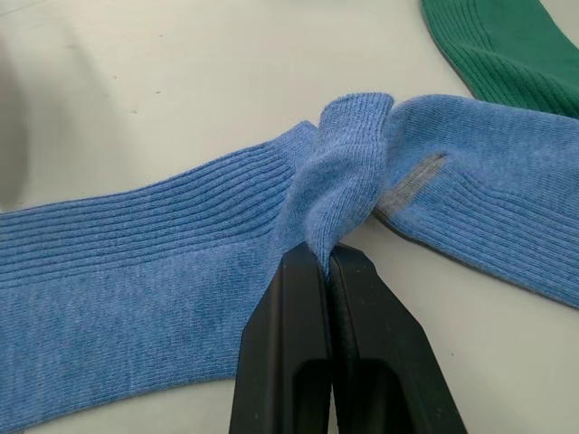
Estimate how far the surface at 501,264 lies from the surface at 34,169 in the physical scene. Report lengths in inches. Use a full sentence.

The distance of the surface at 34,169 from the surface at 501,264 is about 7.5 in.

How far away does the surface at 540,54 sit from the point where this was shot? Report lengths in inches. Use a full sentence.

The camera is separated from the surface at 540,54 by 7.5 in.

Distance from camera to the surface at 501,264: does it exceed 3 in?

Yes

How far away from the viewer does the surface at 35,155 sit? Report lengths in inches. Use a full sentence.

The picture puts the surface at 35,155 at a depth of 6.2 in.

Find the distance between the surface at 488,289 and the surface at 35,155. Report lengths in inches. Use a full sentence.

Between the surface at 488,289 and the surface at 35,155, the distance is 7.6 in.

